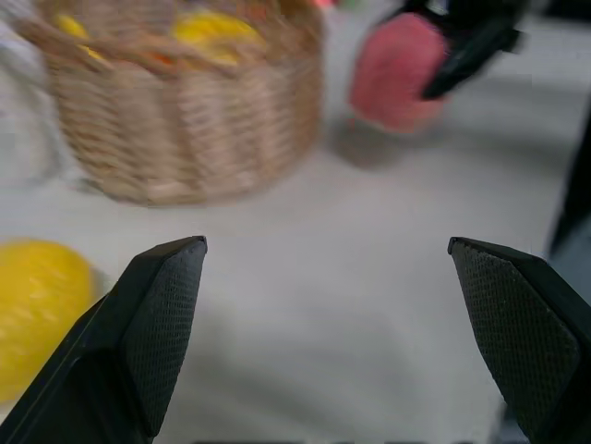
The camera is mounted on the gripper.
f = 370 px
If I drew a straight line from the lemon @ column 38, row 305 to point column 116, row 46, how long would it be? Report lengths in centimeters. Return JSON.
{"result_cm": 12.5}
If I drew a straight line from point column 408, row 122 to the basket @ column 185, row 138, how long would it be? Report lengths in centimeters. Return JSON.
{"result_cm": 13.4}
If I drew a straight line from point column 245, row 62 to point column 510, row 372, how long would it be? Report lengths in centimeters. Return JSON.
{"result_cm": 18.6}
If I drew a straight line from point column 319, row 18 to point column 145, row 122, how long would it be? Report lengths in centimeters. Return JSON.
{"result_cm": 12.9}
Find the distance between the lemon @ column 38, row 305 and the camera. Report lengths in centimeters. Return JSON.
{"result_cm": 14.1}
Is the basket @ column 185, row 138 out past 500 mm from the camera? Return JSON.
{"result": false}
